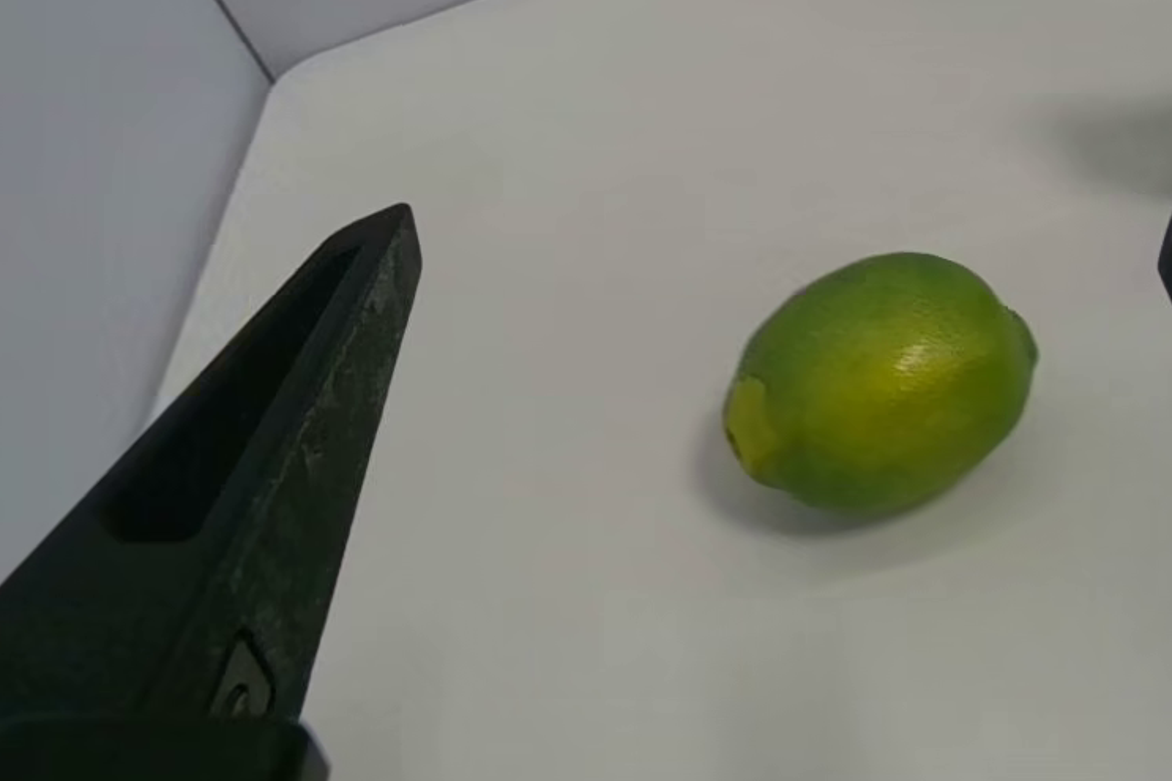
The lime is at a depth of 25cm.
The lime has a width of 8cm.
